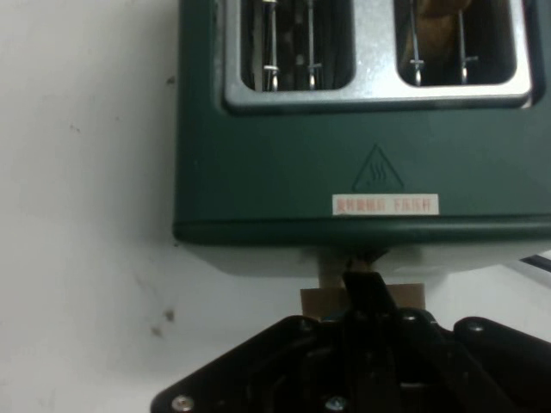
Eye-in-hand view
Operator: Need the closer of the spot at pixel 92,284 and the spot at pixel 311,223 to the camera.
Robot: The nearer one is the spot at pixel 311,223.
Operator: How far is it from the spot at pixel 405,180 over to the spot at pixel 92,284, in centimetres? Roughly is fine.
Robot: I get 22 centimetres.
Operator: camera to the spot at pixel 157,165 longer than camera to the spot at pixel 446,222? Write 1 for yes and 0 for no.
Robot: 1
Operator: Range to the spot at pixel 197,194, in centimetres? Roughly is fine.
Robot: Roughly 17 centimetres from the viewpoint.
